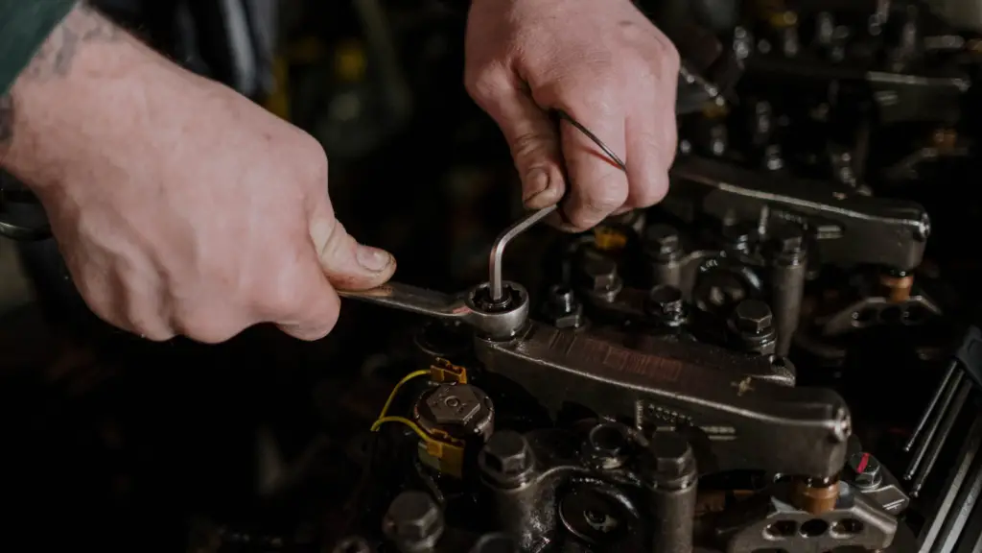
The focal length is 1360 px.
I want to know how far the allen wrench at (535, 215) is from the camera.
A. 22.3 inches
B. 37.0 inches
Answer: A. 22.3 inches
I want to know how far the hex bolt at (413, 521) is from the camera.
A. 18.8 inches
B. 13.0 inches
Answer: A. 18.8 inches
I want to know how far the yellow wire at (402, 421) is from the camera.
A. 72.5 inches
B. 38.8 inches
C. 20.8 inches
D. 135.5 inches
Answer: C. 20.8 inches
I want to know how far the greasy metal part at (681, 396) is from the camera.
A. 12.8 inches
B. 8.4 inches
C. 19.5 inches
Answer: C. 19.5 inches
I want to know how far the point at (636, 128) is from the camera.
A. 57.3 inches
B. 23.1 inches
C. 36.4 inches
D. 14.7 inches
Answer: B. 23.1 inches
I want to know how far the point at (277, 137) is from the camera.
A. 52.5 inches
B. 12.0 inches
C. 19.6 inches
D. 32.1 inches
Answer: C. 19.6 inches
